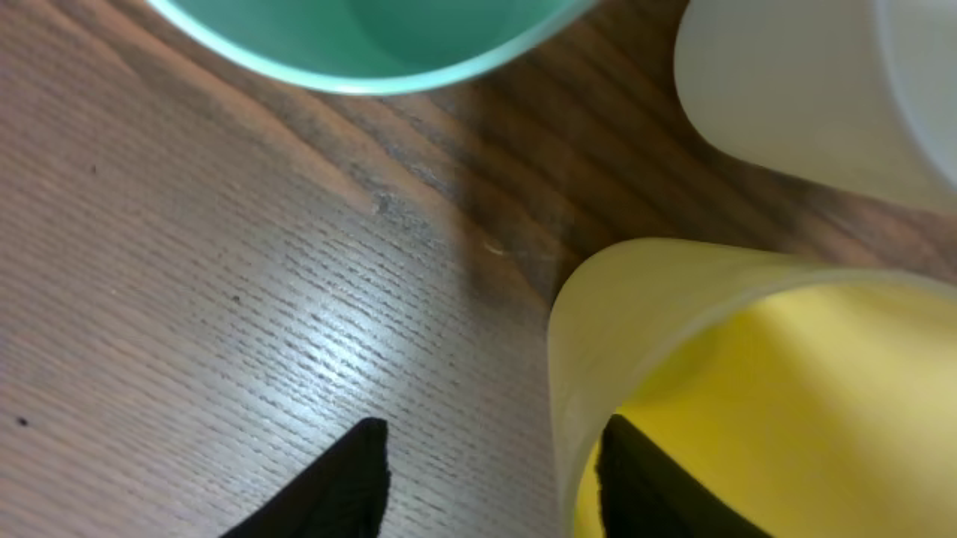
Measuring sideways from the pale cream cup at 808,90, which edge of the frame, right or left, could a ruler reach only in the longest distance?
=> Left.
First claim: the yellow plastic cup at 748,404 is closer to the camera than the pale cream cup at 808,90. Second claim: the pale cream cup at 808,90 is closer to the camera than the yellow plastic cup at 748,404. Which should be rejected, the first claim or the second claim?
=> The first claim.
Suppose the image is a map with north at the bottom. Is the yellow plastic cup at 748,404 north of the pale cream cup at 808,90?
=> Yes.
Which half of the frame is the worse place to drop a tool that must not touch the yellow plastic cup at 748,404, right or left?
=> Right.
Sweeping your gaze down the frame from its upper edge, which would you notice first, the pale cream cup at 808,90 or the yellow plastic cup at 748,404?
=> The pale cream cup.
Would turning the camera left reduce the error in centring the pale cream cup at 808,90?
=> No.
